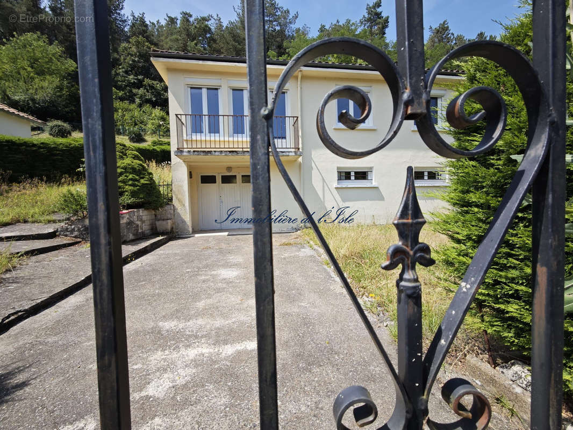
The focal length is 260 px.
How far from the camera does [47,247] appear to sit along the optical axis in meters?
5.36

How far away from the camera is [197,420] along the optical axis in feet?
5.13

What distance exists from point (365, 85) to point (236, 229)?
24.2 feet

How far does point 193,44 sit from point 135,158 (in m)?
29.8

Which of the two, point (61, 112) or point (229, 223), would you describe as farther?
point (61, 112)

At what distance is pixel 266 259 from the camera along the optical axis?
20.3 inches

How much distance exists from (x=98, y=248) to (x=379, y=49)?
679 mm

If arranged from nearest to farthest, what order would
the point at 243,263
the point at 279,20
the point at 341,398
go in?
the point at 341,398 < the point at 243,263 < the point at 279,20

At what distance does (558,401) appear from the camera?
0.58 m

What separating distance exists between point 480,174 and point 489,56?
66.5 inches

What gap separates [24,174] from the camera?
10.9 meters

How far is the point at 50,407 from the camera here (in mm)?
1683

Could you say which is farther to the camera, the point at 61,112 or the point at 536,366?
the point at 61,112

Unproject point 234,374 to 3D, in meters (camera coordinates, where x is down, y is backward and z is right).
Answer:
(1.19, -1.96, -0.39)

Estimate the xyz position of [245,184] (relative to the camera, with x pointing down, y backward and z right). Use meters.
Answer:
(-1.27, -10.77, -1.67)

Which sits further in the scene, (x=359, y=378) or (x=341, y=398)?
(x=359, y=378)

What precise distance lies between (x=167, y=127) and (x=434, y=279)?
25070 mm

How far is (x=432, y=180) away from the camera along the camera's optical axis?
31.9 ft

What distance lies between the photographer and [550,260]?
57 centimetres

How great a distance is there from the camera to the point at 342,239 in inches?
196

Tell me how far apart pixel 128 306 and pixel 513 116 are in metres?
4.15

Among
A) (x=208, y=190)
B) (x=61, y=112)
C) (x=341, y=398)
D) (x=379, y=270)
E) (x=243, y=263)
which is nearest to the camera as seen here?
(x=341, y=398)

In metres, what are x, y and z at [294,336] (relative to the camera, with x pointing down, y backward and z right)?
(1.14, -2.47, 0.08)
